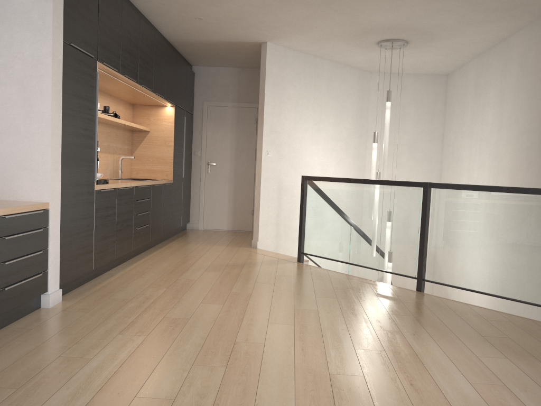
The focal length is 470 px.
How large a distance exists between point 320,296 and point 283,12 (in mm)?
2954

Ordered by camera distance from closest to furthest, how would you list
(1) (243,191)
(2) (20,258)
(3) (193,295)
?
(2) (20,258)
(3) (193,295)
(1) (243,191)

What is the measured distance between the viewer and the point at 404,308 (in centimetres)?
372

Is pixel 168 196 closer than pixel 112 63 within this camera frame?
No

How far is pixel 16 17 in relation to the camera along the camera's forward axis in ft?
10.5

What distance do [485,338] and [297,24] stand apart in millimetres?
3801

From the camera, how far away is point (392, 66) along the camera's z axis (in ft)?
23.4

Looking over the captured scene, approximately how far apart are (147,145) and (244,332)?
4.25 metres

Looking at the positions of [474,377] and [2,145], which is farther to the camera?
[2,145]

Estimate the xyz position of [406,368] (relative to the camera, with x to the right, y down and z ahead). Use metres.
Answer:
(0.74, 0.90, 2.56)

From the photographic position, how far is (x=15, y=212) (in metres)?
2.88

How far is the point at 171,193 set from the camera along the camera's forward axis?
659 centimetres

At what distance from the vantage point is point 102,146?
5.60m

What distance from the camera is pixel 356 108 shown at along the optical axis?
7407 mm

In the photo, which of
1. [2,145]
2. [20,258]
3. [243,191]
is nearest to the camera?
[20,258]

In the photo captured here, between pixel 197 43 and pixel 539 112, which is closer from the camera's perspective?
pixel 539 112

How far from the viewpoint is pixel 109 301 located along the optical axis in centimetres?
356

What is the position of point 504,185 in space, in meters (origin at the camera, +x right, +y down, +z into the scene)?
(2.66, -0.20, 5.33)

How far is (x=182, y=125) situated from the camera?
7.04m

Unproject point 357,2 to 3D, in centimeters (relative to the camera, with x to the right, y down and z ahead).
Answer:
(84, -194, 454)

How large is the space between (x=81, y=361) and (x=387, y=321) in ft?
6.73

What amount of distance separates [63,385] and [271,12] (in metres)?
4.07

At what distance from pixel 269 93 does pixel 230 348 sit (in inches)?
163
